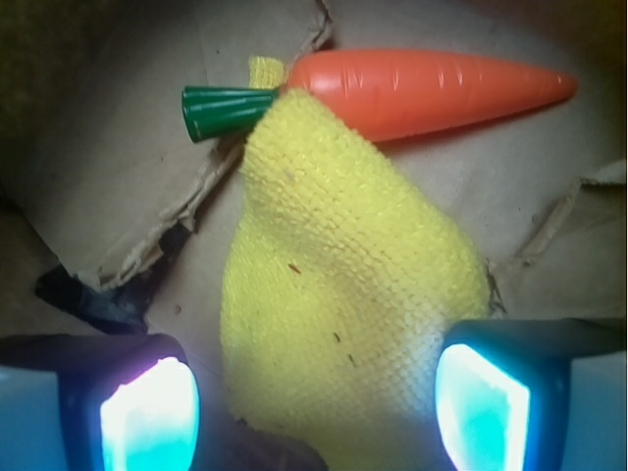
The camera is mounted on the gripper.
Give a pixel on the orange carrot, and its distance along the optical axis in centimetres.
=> (432, 90), 10 cm
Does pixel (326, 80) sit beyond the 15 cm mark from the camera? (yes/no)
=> no
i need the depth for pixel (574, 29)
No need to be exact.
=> ~10 cm
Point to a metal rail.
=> I can't see the metal rail here.
